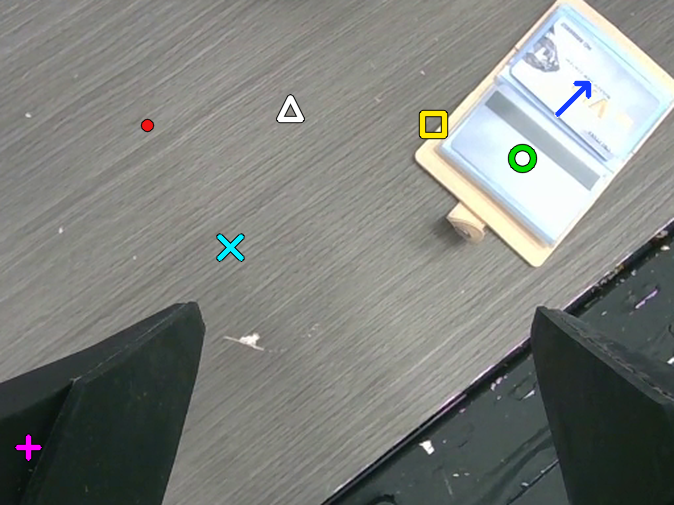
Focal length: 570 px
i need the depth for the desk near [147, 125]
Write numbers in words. three hundred forty-nine millimetres
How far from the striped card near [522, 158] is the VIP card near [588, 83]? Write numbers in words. sixty-eight millimetres
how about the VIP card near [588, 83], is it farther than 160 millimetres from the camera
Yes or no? yes
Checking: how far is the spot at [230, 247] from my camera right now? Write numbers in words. three hundred forty-two millimetres
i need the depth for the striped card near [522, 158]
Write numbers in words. three hundred forty-five millimetres
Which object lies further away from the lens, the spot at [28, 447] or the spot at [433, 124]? the spot at [433, 124]
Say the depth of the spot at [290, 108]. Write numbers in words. three hundred fifty-two millimetres
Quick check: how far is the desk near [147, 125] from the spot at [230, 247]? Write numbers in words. eighty-nine millimetres
